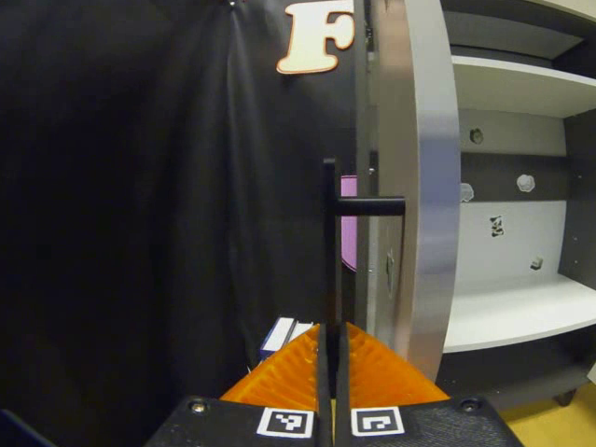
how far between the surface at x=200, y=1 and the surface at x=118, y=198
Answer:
roughly 23.8 inches
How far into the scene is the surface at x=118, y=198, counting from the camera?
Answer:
roughly 17.1 inches
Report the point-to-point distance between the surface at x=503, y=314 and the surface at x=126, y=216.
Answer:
roughly 26.7 inches
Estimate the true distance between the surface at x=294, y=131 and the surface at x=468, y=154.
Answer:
roughly 17.7 inches
